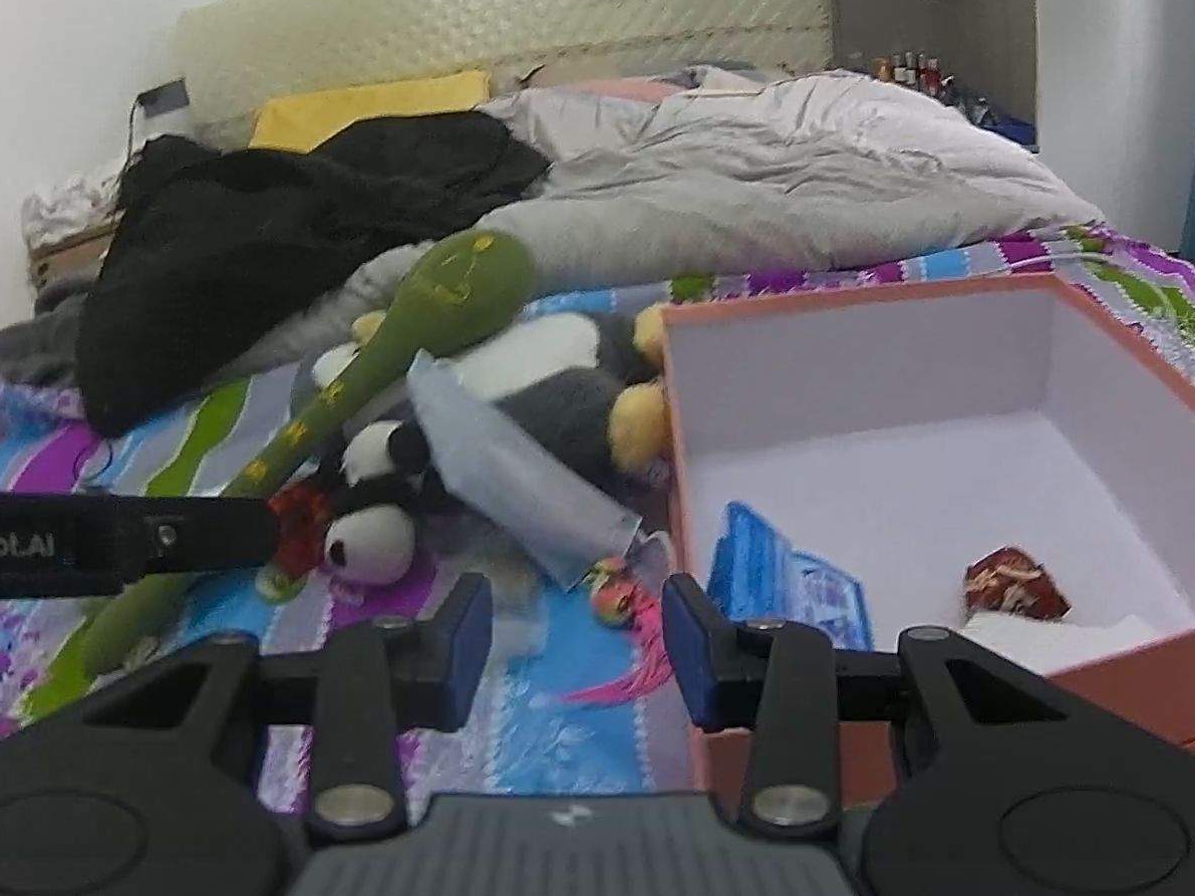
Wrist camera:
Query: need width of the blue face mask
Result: 5.4 cm
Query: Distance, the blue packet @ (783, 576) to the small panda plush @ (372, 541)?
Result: 24.4 cm
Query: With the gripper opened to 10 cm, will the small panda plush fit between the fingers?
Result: yes
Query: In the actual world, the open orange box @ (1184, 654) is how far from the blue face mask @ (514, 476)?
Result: 35.4 cm
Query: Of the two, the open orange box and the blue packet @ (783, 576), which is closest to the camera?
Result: the open orange box
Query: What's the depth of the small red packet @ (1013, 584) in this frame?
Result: 34.1 cm
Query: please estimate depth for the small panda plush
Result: 44.2 cm
